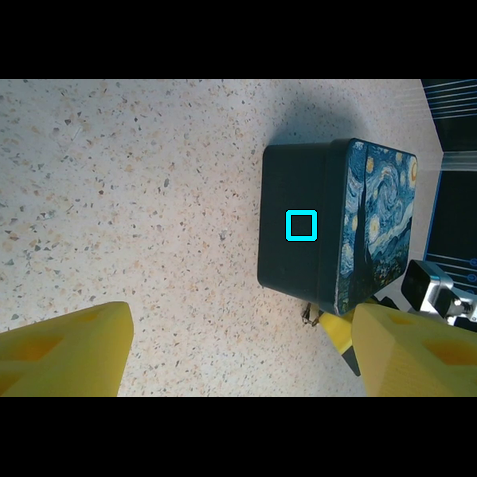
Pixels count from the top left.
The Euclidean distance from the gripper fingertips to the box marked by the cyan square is 15.4 cm.
